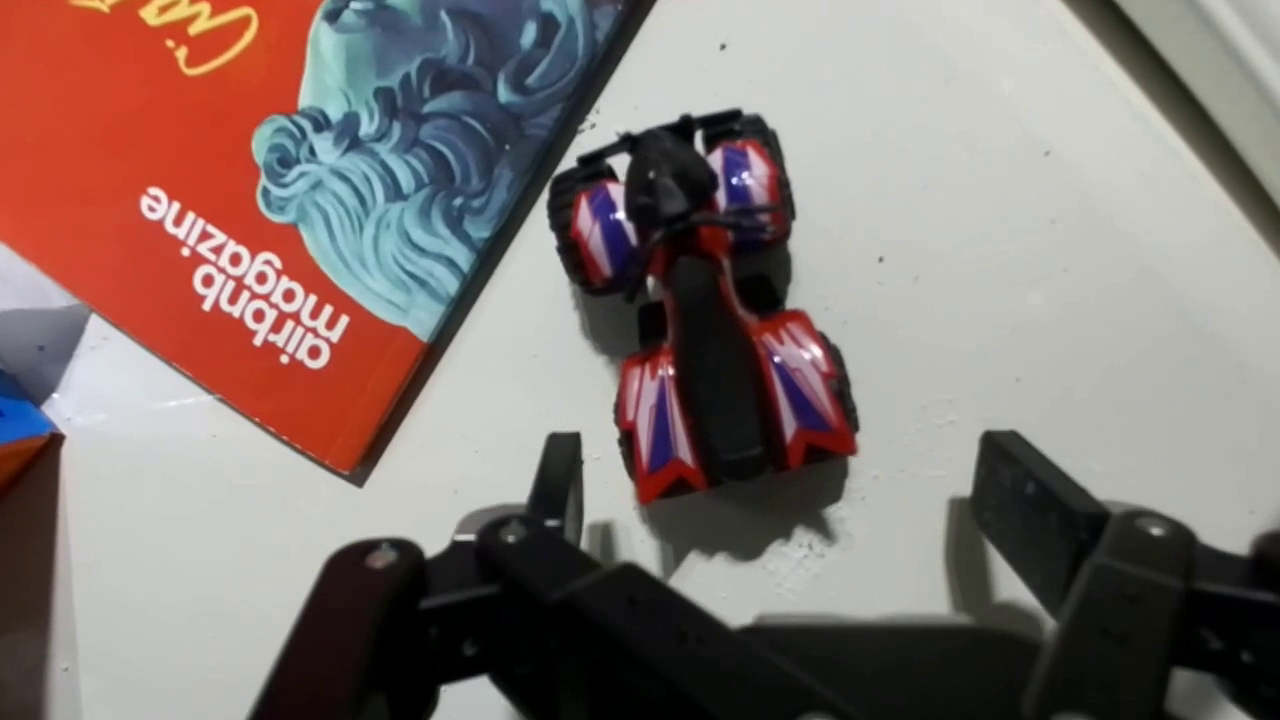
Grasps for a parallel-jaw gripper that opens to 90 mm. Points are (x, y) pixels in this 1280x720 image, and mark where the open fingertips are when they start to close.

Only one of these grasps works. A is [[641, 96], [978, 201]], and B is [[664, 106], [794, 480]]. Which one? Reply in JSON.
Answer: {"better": "B", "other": "slips"}

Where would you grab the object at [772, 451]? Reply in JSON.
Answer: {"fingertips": [[554, 343], [846, 261]]}

